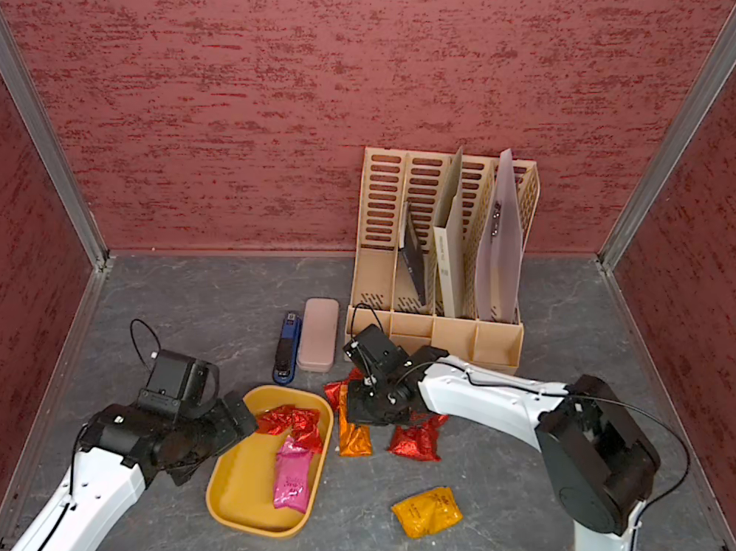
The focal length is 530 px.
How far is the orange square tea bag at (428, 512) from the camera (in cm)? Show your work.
Real size ≈ 9.5 cm
Opposite edges: (400, 523), (456, 502)
Size in pixels = sqrt((456 - 400)^2 + (523 - 502)^2) = 60 px
Distance from the camera = focal length * real size / size in pixels = 530 * 9.5 / 60 = 83.9 cm
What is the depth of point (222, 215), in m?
1.191
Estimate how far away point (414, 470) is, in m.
0.917
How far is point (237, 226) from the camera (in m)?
1.213
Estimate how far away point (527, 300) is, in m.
1.159
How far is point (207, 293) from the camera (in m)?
1.164
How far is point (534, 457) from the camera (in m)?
0.931
